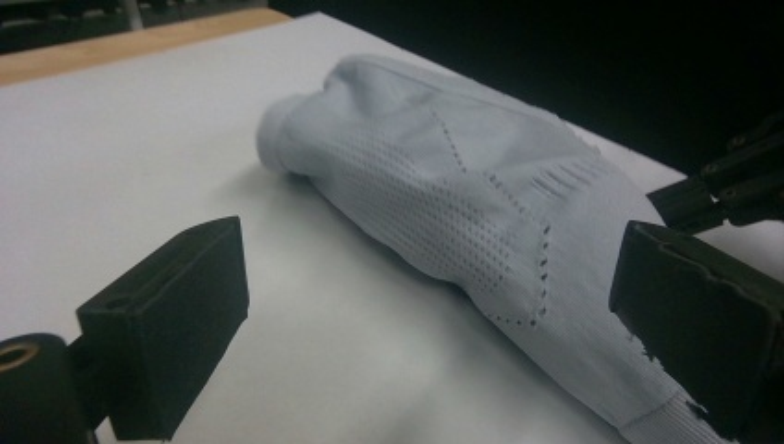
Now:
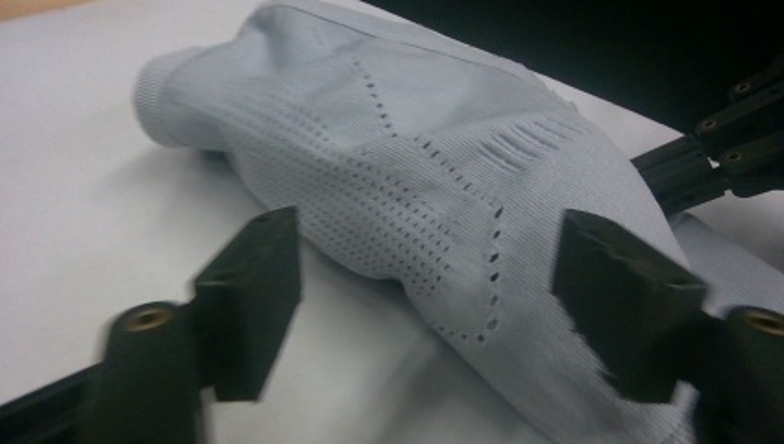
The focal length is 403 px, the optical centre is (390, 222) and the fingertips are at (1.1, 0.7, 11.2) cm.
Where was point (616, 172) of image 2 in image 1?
[635, 203]
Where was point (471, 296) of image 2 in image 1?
[526, 291]
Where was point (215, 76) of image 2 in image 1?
[322, 119]
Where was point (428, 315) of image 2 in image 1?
[488, 307]
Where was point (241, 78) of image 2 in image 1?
[343, 122]
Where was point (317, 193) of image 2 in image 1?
[403, 212]
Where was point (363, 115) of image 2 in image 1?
[440, 154]
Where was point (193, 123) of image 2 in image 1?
[305, 155]
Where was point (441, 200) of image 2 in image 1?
[501, 219]
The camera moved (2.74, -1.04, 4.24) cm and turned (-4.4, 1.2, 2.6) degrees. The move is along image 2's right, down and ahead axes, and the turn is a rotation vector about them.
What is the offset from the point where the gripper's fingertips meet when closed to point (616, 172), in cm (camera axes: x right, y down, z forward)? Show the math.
Same point in image 1: (635, 203)
Lens distortion: small, but the parallax is too slight for a reliable depth
Estimated depth: about 13.4 cm
Right of the camera = (x - centre x) * depth / focal length = (616 - 390) * 13.4 / 403 = 7.5 cm
Down from the camera = (y - centre y) * depth / focal length = (172 - 222) * 13.4 / 403 = -1.7 cm
Offset = (right, down, depth) - fingertips = (7.5, -1.7, 13.4) - (1.1, 0.7, 11.2) = (6.4, -2.4, 2.2) cm
Between the fingers? no
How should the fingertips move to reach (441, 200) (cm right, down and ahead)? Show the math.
Same point in image 1: (501, 219)
Lens distortion: small
Corrected for the turn = (501, 219) rotated by (4.4, -1.2, -2.6) degrees = (491, 183)
Shift in x = 491 - 441 = 50 px
Pixels from centre = 491 - 390 = 101 px
Depth = (focal length * move right - pixels from centre * move ahead) / shift = (403 * 2.74 - 101 * 4.24) / 50 = (1104.22 - 428.24) / 50 = 675.98 / 50 = 13.5 cm
Right of the camera = (x - centre x) * depth / focal length = (441 - 390) * 13.5 / 403 = 1.7 cm
Down from the camera = (y - centre y) * depth / focal length = (200 - 222) * 13.5 / 403 = -0.7 cm
Offset = (right, down, depth) - fingertips = (1.7, -0.7, 13.5) - (1.1, 0.7, 11.2) = (0.6, -1.4, 2.3) cm
Between the fingers? no
